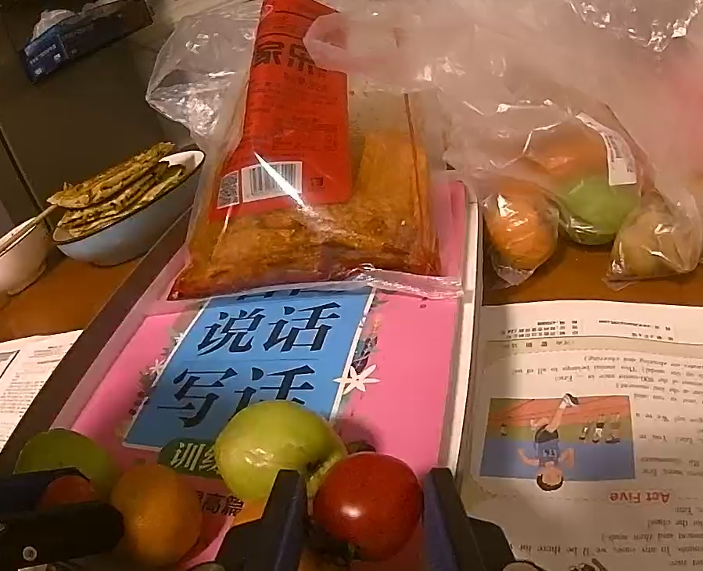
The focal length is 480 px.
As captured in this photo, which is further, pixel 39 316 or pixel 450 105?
pixel 39 316

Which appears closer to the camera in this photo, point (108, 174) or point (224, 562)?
point (224, 562)

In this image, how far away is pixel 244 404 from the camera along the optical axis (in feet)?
0.711

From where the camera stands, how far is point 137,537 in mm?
141

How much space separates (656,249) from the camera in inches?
8.56

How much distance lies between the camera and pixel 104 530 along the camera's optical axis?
0.428 ft

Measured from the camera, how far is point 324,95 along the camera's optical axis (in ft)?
0.949

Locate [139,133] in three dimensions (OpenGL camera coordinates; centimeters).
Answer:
(-59.9, 45.1, -123.3)

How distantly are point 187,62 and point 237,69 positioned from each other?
6.1 centimetres

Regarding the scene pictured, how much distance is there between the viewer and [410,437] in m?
0.178

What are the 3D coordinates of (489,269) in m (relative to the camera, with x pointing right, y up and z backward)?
(0.076, 0.010, -0.257)

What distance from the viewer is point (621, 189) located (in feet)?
0.758

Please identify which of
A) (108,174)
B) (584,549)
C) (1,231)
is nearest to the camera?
(584,549)

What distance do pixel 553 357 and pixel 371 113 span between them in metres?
0.183

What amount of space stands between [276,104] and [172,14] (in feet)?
3.941

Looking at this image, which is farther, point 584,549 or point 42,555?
point 584,549

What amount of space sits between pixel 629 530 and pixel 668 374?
0.260 ft

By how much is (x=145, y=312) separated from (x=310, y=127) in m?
0.165

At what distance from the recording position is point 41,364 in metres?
0.326

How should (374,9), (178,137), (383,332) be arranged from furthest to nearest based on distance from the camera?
(178,137), (374,9), (383,332)

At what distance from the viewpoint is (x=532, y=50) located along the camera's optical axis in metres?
0.202

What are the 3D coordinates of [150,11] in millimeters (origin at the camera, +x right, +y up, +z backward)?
(-575, 815, -1142)

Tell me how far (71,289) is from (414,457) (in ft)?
1.343
